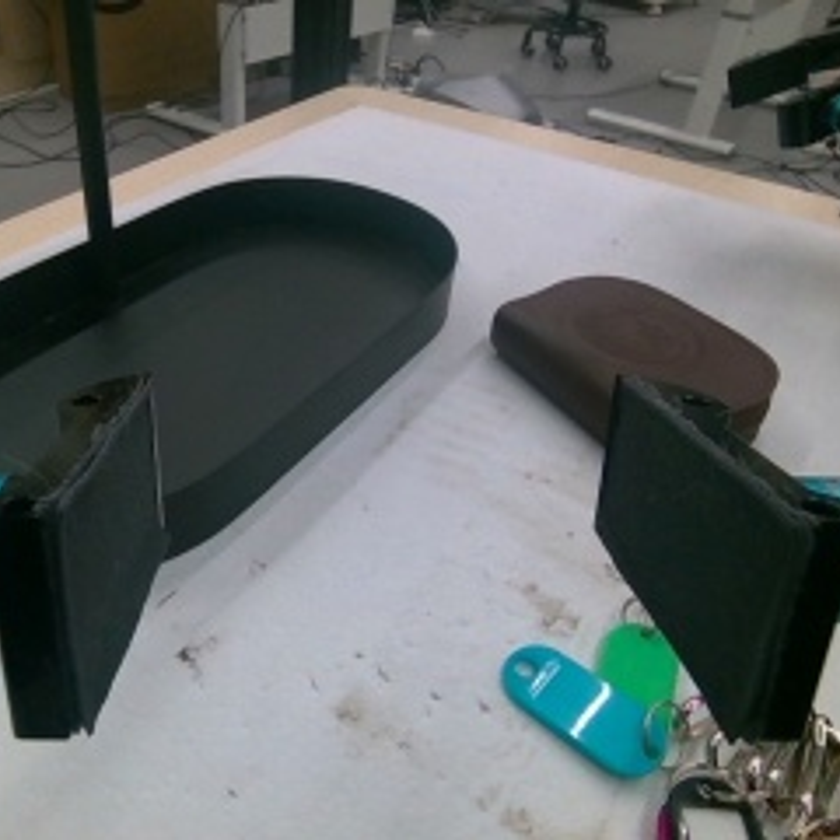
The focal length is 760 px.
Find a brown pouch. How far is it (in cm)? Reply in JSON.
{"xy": [600, 327], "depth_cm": 33.1}
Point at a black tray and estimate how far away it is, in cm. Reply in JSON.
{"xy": [274, 299], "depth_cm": 39.1}
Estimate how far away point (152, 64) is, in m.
2.456
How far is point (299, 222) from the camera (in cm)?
44.3
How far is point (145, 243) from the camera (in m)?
0.394
